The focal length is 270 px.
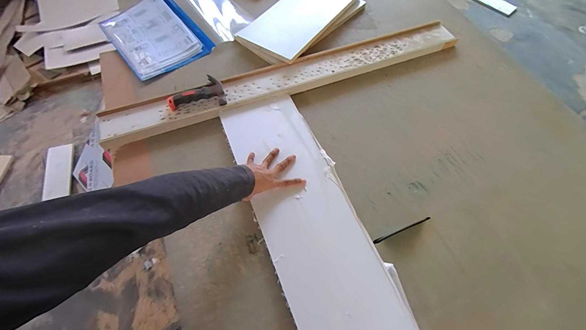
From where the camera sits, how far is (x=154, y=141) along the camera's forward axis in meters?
0.74

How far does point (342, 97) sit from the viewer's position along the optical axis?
828mm

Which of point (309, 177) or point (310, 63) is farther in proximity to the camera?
point (310, 63)

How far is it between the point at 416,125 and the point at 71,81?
214.3 centimetres

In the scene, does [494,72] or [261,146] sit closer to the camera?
[261,146]

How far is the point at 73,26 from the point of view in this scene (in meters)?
1.88

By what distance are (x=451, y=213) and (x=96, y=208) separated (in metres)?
0.73

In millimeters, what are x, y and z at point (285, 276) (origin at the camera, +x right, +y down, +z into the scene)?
(-15, 238, 573)

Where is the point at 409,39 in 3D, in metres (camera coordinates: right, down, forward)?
(0.400, -0.432, 0.921)

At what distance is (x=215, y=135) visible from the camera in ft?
2.44

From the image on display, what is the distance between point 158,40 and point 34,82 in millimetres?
1483

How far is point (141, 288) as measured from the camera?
4.166 feet

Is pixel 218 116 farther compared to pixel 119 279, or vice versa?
pixel 119 279

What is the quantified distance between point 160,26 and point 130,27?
0.10 metres

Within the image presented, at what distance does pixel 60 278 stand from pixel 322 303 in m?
0.44

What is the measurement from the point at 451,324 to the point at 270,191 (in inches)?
18.40

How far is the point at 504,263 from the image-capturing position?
0.63 meters

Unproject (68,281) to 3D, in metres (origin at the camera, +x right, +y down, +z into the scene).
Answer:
(-0.216, 0.112, 0.258)

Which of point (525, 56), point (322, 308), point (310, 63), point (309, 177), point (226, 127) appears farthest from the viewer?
point (525, 56)

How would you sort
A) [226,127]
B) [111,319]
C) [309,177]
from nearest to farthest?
[309,177], [226,127], [111,319]

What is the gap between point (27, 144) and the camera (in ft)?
5.18

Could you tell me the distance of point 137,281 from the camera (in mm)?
1280

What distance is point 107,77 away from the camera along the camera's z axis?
0.85 meters
